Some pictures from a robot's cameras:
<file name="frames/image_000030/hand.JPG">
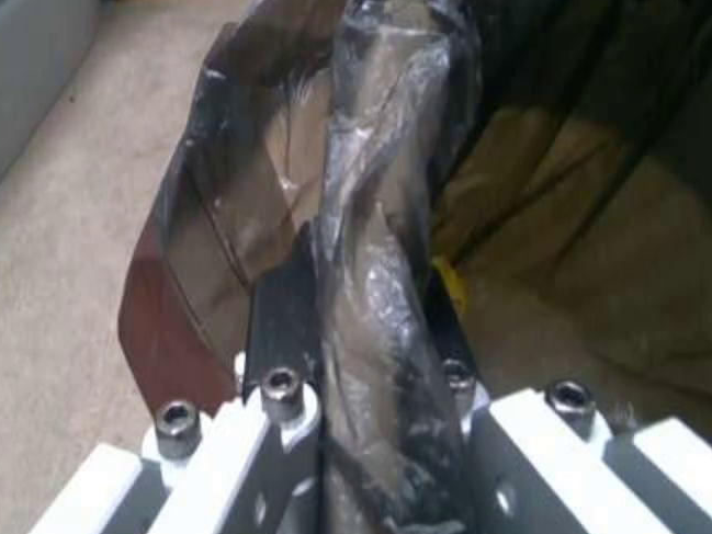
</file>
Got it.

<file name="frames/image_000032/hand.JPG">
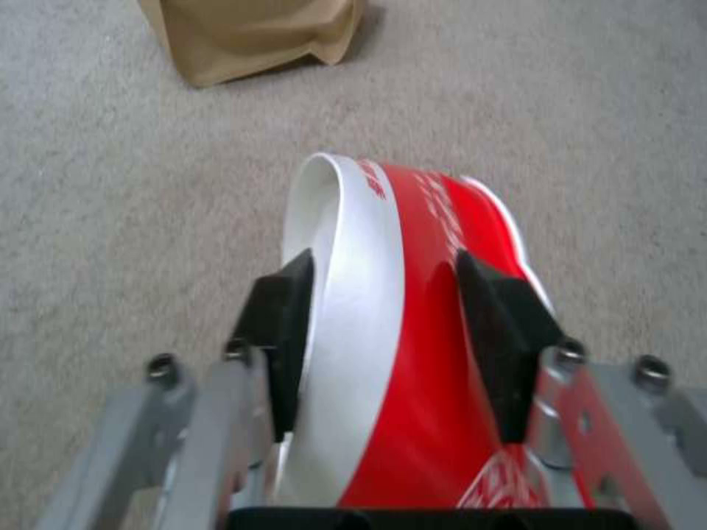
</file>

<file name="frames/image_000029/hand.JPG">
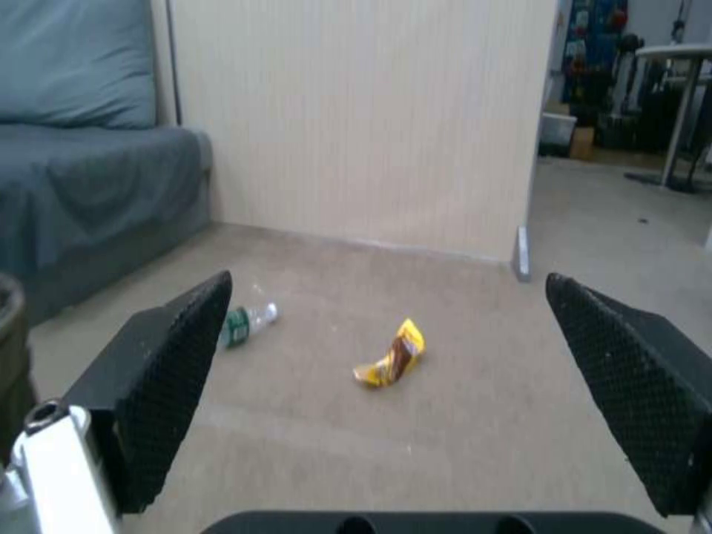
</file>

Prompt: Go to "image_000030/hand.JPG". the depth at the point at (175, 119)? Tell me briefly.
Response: That's 91.8 centimeters.

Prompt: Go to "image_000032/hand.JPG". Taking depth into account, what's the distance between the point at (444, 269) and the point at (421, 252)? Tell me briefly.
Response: I'd say 1.0 centimeters.

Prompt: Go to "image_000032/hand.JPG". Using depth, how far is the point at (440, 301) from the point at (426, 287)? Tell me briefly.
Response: About 0.7 centimeters, straight-line.

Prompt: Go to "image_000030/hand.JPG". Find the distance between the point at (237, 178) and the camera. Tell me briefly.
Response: Maybe 15.5 centimeters.

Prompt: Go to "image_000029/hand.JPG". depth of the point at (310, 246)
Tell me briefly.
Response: About 141.0 centimeters from the camera.

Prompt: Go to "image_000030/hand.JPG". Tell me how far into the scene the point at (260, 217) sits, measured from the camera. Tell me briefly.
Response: 15.7 centimeters, roughly.

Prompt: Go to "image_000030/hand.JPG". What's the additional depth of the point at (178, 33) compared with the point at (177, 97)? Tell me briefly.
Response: By about 18.5 centimeters.

